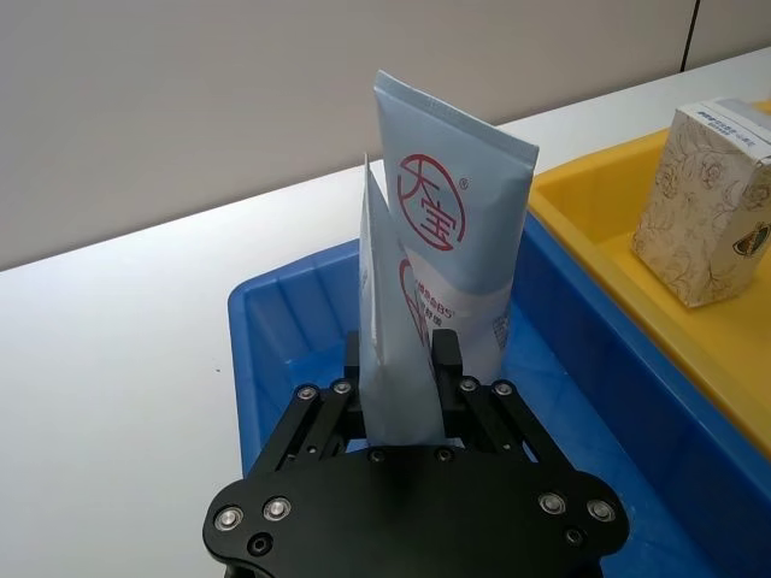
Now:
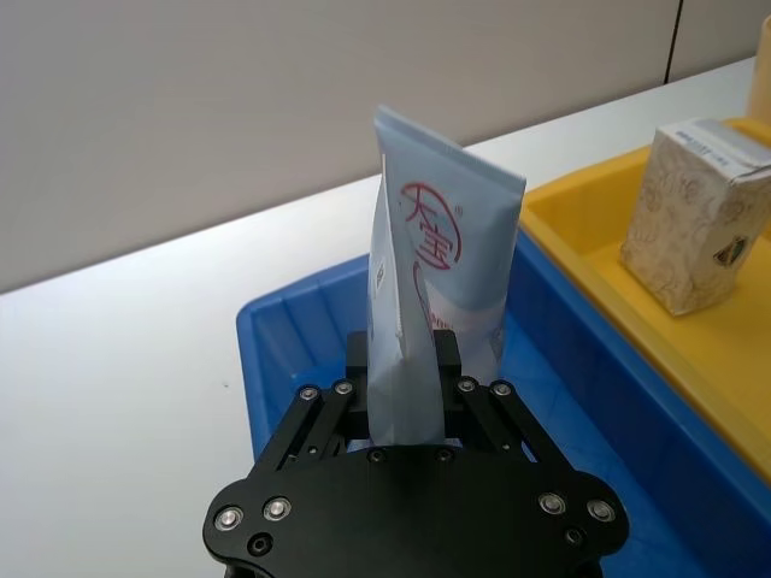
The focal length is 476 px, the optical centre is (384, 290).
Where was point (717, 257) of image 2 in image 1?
[737, 246]
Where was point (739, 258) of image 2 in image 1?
[760, 248]
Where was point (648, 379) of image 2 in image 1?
[664, 372]
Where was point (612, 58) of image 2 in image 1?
[628, 42]
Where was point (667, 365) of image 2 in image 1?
[685, 357]
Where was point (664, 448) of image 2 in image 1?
[678, 445]
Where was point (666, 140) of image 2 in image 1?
[687, 120]
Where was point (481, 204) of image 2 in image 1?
[490, 172]
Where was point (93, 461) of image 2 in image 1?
[77, 445]
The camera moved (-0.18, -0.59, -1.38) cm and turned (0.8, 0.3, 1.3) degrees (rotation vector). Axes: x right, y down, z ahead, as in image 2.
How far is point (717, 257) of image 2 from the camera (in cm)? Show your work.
Match in image 1: (737, 246)
Lens distortion: small
Without the rotation = (737, 246) rotated by (-0.8, -0.3, -1.3) degrees = (732, 245)
Disparity in x = 732 − 717 = 15 px
Pixels from centre = 732 − 384 = 348 px
Depth = (focal length × move right − pixels from centre × move ahead) / disparity = (476 × (-0.18) − 348 × (-1.38)) / 15 = (-85.68 − (-480.24)) / 15 = 394.56 / 15 = 26.3 cm
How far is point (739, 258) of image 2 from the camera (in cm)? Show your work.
Match in image 1: (760, 248)
Lens distortion: small
Without the rotation = (760, 248) rotated by (-0.8, -0.3, -1.3) degrees = (755, 246)
Disparity in x = 755 − 739 = 16 px
Pixels from centre = 755 − 384 = 371 px
Depth = (focal length × move right − pixels from centre × move ahead) / disparity = (476 × (-0.18) − 371 × (-1.38)) / 16 = (-85.68 − (-511.98)) / 16 = 426.3 / 16 = 26.6 cm
